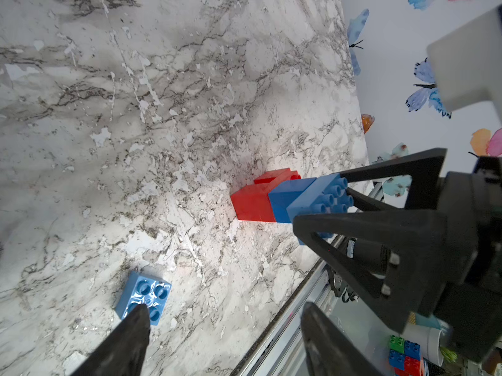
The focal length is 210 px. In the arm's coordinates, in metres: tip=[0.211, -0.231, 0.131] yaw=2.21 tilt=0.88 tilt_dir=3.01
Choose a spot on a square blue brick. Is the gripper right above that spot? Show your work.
Square blue brick: pixel (324, 197)
Where the gripper would land: (134, 266)
Gap right in the picture ≈ 0.082 m
Gap up in the picture ≈ 0.052 m
Picture right, in the arm's axes = (cos(yaw), sin(yaw)) = (cos(2.21), sin(2.21)) = (-0.597, 0.803)
Picture up, in the arm's axes = (-sin(yaw), cos(yaw)) = (-0.803, -0.597)
Move = gap right * picture right + gap up * picture up = 0.082 * (-0.597, 0.803) + 0.052 * (-0.803, -0.597) = (-0.091, 0.035) m
Goal = tip + move = (0.211, -0.231) + (-0.091, 0.035) = (0.120, -0.196) m
Length of the move = sqrt((-0.091)^2 + 0.035^2) = 0.097 m
Lined up (within 0.02 m)? 0.097 >= 0.02, so no
